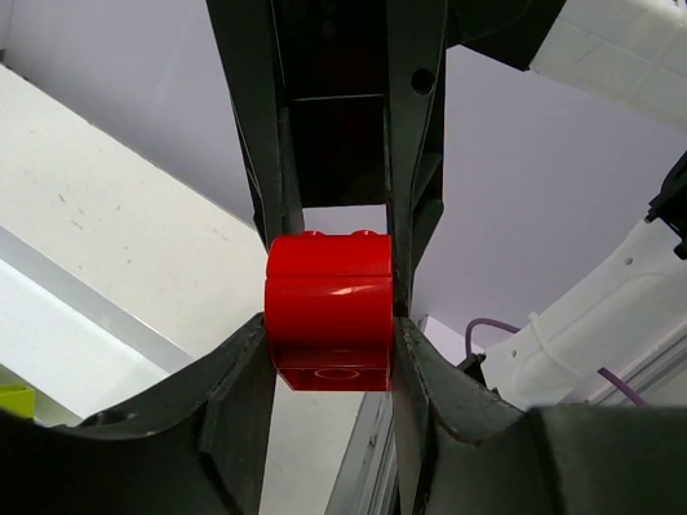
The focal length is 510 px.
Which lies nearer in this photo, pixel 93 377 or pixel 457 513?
pixel 457 513

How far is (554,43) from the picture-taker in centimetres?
25.5

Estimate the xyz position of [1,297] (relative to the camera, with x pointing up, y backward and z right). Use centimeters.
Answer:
(-3.4, -43.5, -29.3)

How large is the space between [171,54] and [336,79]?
610 millimetres

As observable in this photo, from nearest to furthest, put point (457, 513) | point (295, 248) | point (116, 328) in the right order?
point (457, 513) → point (295, 248) → point (116, 328)

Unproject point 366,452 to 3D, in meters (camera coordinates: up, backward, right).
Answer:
(-0.201, -0.517, 0.023)

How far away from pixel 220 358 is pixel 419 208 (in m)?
0.120

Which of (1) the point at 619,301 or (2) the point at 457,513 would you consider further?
(1) the point at 619,301

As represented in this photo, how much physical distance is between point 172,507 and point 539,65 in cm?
27.0

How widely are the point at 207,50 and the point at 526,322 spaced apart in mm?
596

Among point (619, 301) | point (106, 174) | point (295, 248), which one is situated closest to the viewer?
point (295, 248)

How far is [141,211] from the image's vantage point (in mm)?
622

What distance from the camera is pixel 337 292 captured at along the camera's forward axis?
0.424 feet

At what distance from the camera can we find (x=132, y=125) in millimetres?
773

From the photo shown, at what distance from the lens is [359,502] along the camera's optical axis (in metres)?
0.466

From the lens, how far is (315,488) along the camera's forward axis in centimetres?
45.3

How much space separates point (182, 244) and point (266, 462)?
0.289 metres

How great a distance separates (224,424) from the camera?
8.6 centimetres

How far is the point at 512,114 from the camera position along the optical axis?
0.638 m

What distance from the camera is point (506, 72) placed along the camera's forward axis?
2.031ft

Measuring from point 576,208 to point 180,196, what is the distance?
52.9 cm

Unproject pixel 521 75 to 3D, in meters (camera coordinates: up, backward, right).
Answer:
(0.221, -0.617, 0.216)
